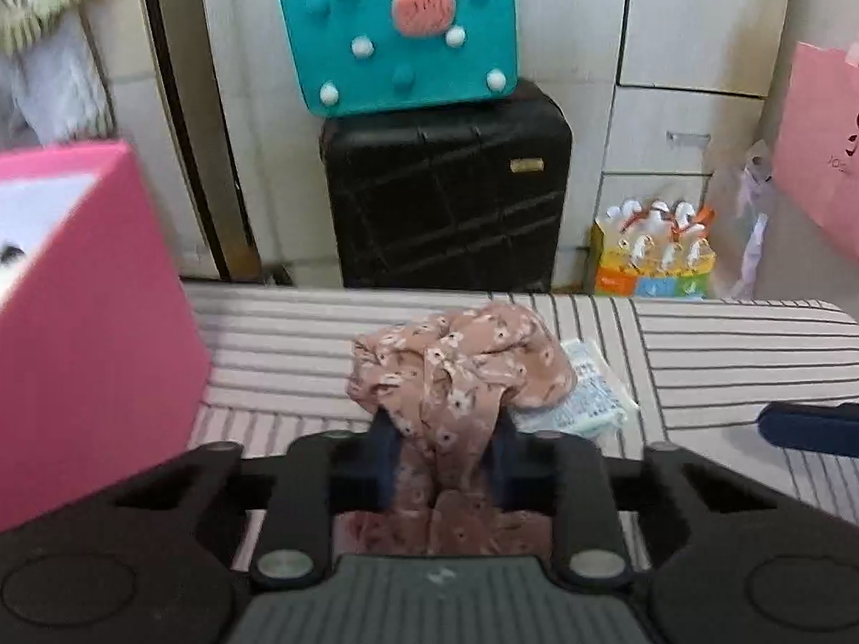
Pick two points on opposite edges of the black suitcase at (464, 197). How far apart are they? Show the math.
Physical size ≈ 34.2 cm
Edge pixels: (333, 221), (567, 179)
Size in the image = √((567 - 333)² + (221 - 179)²) = 238 px
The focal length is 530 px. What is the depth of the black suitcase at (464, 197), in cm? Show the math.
Distance from the camera = focal length · physical size / size in the image = 530 · 34.2 / 238 = 76.2 cm
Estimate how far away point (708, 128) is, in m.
0.922
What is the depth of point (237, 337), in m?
0.232
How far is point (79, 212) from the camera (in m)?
0.121
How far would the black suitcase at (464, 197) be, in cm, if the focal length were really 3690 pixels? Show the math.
Distance from the camera = focal length · physical size / size in the image = 3690 · 34.2 / 238 = 530.2 cm
